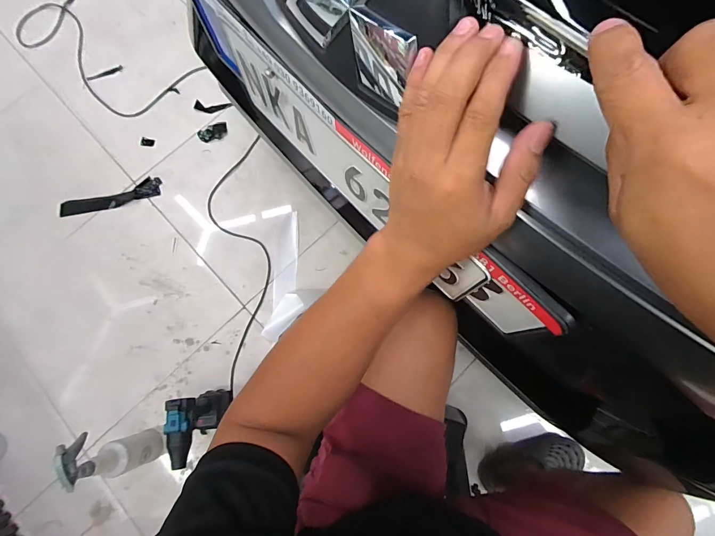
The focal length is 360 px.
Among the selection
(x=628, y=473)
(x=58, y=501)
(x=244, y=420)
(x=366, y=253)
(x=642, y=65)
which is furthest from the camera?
(x=58, y=501)

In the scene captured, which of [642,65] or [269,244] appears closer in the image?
[642,65]

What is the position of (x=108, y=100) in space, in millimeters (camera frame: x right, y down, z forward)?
(-882, -593, 1277)

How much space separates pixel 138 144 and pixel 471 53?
1335mm

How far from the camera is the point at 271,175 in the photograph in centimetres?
123.0

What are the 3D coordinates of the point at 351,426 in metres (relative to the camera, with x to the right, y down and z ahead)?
(-0.008, 0.212, 0.483)

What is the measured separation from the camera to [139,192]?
1.213 m

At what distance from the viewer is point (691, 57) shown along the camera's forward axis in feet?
0.441

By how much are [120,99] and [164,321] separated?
0.823m

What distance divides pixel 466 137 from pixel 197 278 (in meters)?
1.129

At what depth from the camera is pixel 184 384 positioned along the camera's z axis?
42.81 inches

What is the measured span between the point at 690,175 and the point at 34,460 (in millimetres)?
1688

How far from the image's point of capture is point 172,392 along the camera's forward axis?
1.087 metres

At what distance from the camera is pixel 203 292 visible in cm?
115.8

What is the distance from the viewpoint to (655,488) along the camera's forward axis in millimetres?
555

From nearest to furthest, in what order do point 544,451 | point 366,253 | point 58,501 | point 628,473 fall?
point 366,253 < point 628,473 < point 544,451 < point 58,501

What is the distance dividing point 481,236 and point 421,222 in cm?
4.0

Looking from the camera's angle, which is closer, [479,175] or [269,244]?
[479,175]

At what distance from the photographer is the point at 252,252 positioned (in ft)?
3.774

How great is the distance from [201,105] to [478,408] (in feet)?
4.396

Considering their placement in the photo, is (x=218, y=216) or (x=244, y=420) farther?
(x=218, y=216)

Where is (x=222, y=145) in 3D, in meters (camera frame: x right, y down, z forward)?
(-0.472, -0.430, 1.261)

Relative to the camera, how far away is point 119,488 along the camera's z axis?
105.1 centimetres
